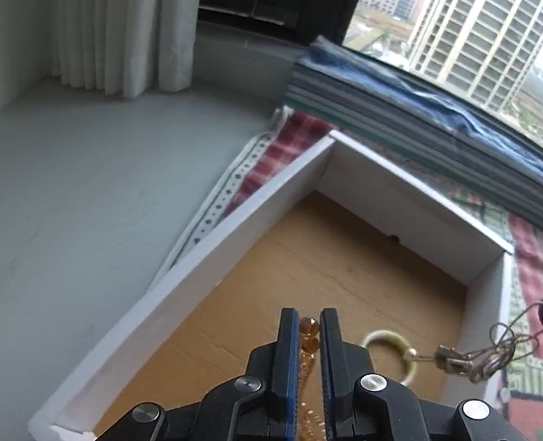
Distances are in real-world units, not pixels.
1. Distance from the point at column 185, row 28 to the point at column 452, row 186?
627 mm
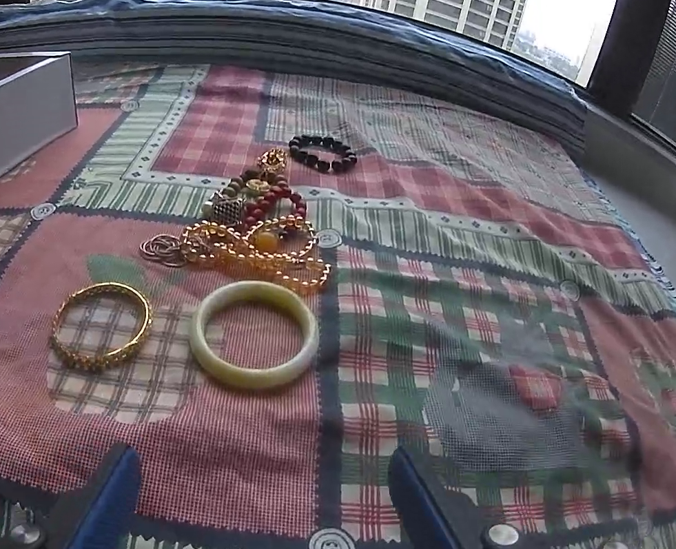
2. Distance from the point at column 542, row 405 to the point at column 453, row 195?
252 mm
